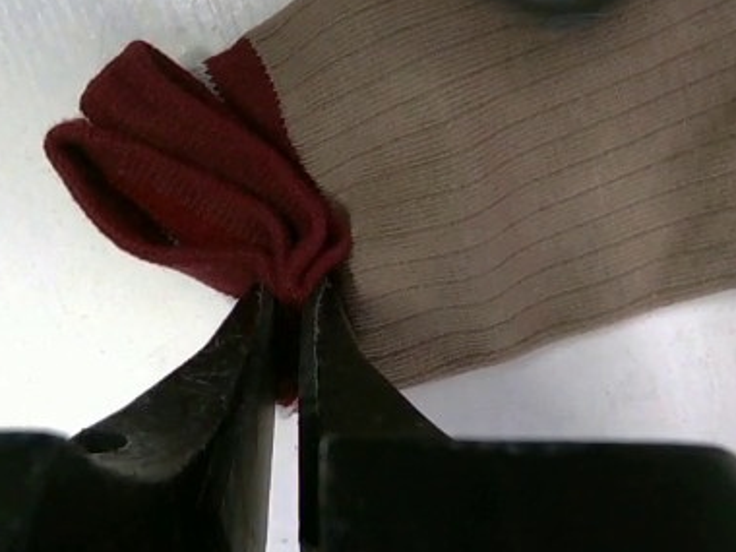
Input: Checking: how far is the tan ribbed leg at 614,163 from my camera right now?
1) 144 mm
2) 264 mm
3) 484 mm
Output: 1)
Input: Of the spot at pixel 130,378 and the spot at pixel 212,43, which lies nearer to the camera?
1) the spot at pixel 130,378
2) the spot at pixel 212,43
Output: 2)
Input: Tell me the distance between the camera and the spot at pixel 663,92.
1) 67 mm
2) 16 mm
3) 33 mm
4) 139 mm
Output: 4)
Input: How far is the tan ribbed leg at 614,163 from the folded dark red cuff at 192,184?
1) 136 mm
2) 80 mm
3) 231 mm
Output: 2)
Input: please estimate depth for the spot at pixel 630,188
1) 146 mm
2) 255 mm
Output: 1)
